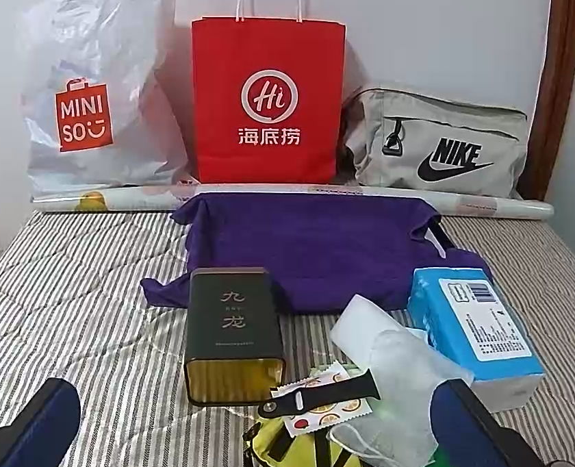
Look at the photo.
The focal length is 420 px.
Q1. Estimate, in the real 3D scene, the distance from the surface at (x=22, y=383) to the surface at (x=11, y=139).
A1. 57.4 cm.

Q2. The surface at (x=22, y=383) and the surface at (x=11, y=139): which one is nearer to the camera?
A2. The surface at (x=22, y=383).

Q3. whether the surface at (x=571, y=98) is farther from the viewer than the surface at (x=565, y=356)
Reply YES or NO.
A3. YES.

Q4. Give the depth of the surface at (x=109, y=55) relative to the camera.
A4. 52.0 cm.

